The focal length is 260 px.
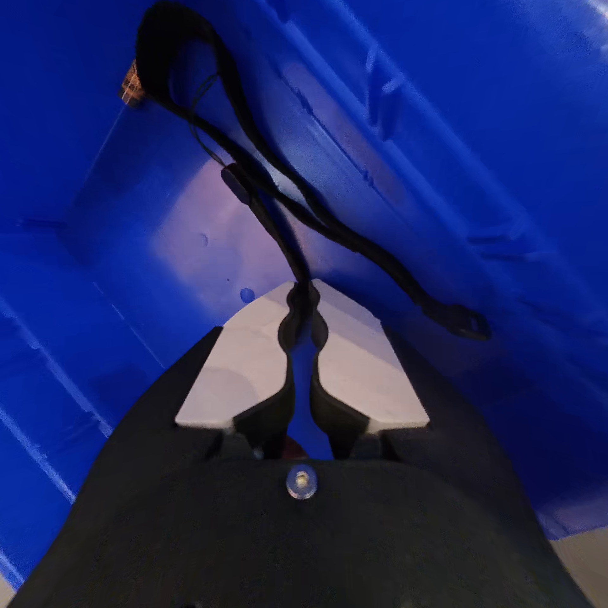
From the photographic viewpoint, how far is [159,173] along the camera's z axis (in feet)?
0.509

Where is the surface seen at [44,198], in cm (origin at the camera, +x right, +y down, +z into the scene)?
(-16.7, -6.8, 16.4)

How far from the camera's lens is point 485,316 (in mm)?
115

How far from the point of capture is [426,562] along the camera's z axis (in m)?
0.040

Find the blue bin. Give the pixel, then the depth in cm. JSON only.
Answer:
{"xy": [493, 131], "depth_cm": 4.3}

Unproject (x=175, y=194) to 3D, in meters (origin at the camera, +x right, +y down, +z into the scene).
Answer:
(-0.078, -0.066, 0.155)

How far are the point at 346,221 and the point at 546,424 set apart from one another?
0.128m

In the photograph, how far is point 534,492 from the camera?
9.9 centimetres

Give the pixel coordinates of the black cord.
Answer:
[279,237]

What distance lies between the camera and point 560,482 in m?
0.095

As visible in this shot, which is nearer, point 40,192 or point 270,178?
point 270,178

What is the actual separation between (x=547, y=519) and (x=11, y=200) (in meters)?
0.303

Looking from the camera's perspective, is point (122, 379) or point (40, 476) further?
point (122, 379)

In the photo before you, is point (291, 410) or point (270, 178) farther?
point (270, 178)

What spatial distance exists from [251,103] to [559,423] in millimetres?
206

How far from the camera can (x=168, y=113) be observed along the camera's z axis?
5.68 inches

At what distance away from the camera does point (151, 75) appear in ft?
0.423

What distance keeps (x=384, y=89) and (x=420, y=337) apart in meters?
0.110

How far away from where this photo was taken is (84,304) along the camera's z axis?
17.2cm
